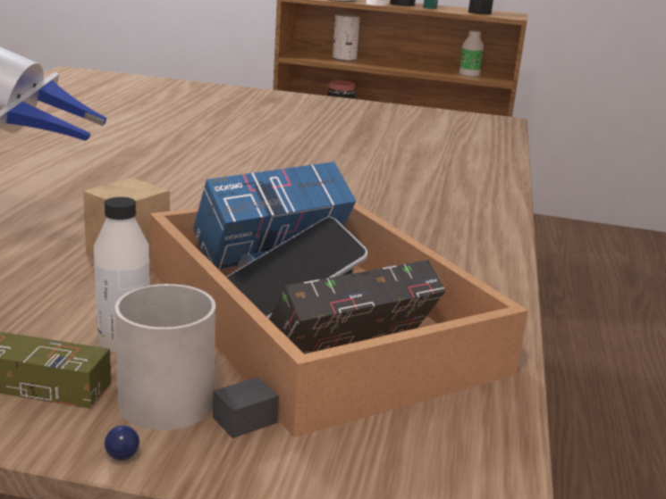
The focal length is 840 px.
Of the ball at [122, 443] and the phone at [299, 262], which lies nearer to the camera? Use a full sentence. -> Between the ball at [122, 443] and the phone at [299, 262], the lens is nearest to the ball.
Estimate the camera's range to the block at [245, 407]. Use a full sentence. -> The distance from the camera to the block at [245, 407] is 0.726 m.
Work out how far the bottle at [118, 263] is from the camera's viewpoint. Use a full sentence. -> The bottle at [118, 263] has a depth from the camera of 0.811 m.
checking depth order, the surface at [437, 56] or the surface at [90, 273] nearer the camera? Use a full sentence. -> Between the surface at [90, 273] and the surface at [437, 56], the nearer to the camera turns out to be the surface at [90, 273].
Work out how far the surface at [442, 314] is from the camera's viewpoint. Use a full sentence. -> From where the picture was taken, the surface at [442, 314] is about 0.941 m away.
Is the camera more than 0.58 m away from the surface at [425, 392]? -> yes
